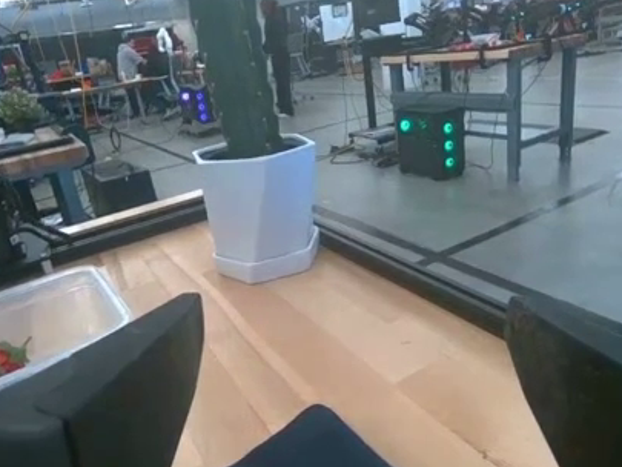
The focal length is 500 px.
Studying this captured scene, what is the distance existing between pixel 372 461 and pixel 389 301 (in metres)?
0.206

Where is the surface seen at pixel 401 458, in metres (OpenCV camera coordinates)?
(0.057, 0.141, 0.308)

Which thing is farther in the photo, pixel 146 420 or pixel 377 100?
pixel 377 100

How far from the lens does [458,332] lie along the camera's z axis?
0.418 m

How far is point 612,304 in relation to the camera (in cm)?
165.8

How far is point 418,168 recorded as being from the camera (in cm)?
303.3

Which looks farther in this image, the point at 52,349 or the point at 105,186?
the point at 105,186

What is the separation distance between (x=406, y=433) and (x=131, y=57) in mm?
3776

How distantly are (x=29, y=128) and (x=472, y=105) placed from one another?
83.41 inches

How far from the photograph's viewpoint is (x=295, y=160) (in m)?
0.519

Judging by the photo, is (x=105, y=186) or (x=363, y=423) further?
(x=105, y=186)

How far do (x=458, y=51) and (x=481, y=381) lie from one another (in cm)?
245.0

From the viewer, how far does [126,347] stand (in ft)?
0.248

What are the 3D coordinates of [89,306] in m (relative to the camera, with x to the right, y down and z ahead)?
(-0.206, 0.068, 0.464)

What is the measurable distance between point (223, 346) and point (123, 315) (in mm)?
93

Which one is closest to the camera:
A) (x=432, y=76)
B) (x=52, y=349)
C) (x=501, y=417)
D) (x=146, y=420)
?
(x=146, y=420)

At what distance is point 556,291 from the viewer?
5.840 ft

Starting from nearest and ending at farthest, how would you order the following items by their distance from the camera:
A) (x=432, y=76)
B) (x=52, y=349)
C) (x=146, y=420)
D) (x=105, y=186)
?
(x=146, y=420), (x=52, y=349), (x=105, y=186), (x=432, y=76)

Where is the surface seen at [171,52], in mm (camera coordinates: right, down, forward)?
(-1023, -1321, 3671)

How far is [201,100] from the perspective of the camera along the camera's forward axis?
3.769m

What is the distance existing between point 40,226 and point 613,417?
0.778 m

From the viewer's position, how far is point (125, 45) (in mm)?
3527

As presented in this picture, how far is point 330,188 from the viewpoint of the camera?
3184 millimetres
